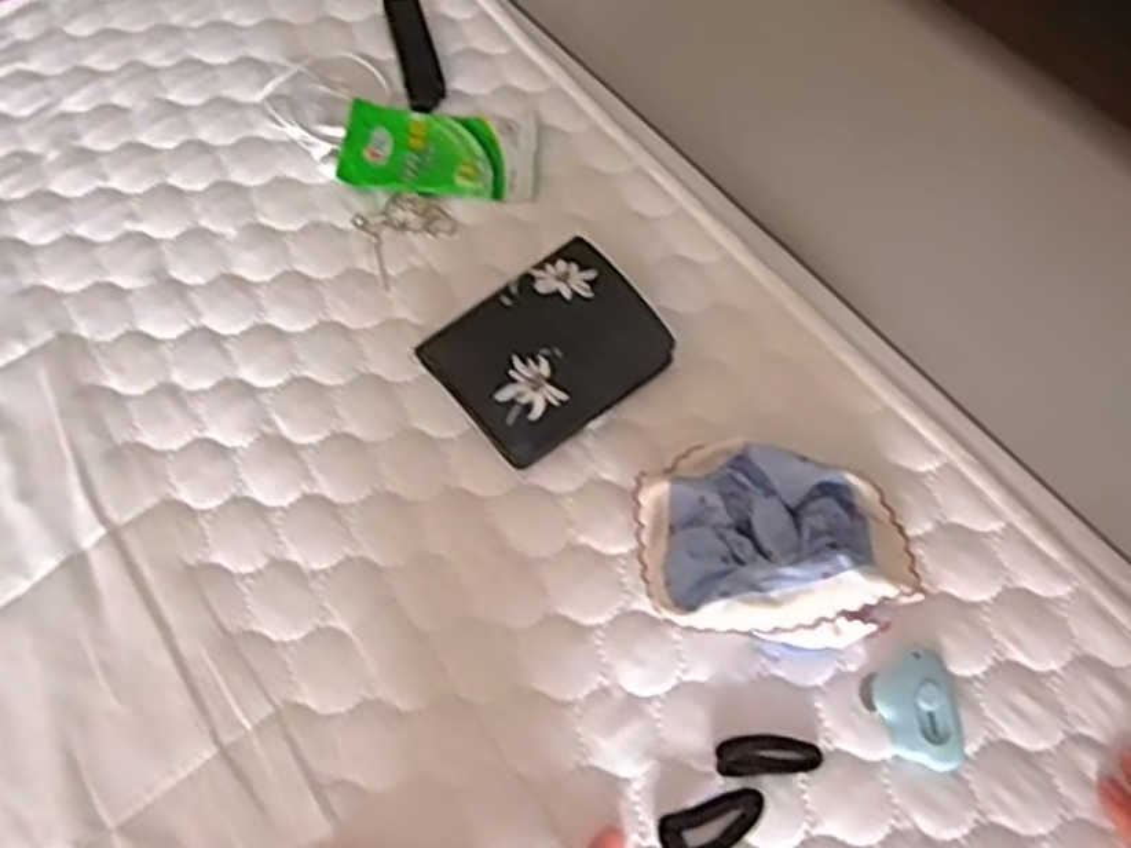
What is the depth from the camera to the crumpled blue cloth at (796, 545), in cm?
52.2
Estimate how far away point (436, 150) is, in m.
0.673
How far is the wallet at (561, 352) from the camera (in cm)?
59.2
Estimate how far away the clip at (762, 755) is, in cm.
49.9
